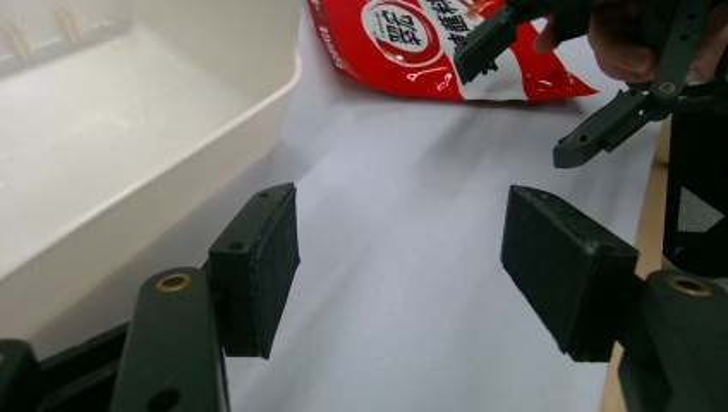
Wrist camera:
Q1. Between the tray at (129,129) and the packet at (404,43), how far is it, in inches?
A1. Measured in 3D, the distance from the packet at (404,43) to the tray at (129,129) is 7.9 inches.

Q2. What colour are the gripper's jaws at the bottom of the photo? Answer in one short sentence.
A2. The gripper's jaws are black.

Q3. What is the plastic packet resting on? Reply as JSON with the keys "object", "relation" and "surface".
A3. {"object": "plastic packet", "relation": "on", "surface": "tabletop"}

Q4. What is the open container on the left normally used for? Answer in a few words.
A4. Holding or storing things.

